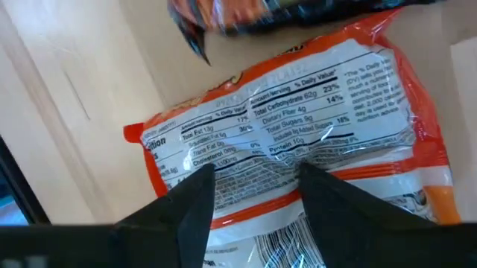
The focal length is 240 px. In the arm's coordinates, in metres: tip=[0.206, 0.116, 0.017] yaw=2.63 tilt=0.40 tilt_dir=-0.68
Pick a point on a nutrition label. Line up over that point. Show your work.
Nutrition label: pixel (298, 126)
Spot straight below the gripper: (260, 174)
Gap right in the picture ≈ 0.015 m
Gap up in the picture ≈ 0.023 m
Picture right, in the arm's axes = (cos(yaw), sin(yaw)) = (cos(2.63), sin(2.63)) = (-0.872, 0.490)
Picture up, in the arm's axes = (-sin(yaw), cos(yaw)) = (-0.490, -0.872)
Move = gap right × picture right + gap up × picture up = 0.015 × (-0.872, 0.490) + 0.023 × (-0.490, -0.872) = (-0.024, -0.013) m
Target = tip + move = (0.206, 0.116) + (-0.024, -0.013) = (0.182, 0.103) m
Distance to move = √((-0.024)² + (-0.013)²) = 0.027 m
Lined up already (within 0.02 m)? 0.027 ≥ 0.02, so no
